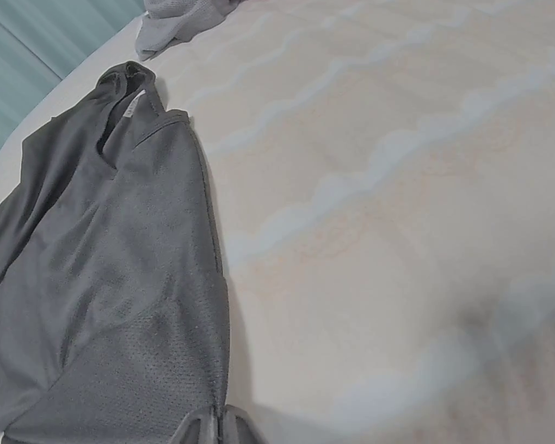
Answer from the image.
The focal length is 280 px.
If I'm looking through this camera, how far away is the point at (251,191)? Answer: Depth: 13.9 cm.
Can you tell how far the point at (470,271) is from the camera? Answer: It's 8.6 cm away.
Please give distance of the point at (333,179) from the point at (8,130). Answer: They're about 212.7 cm apart.
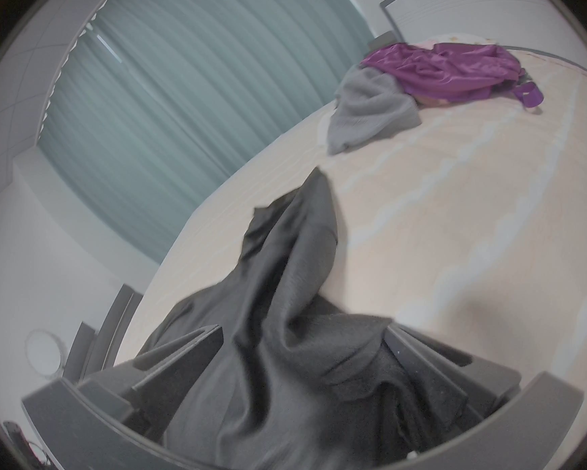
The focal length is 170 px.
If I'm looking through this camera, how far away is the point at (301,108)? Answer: Depth: 120.3 cm.
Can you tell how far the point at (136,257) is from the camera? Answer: It's 178.4 cm away.
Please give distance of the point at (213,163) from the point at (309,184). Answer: They're about 149.7 cm apart.
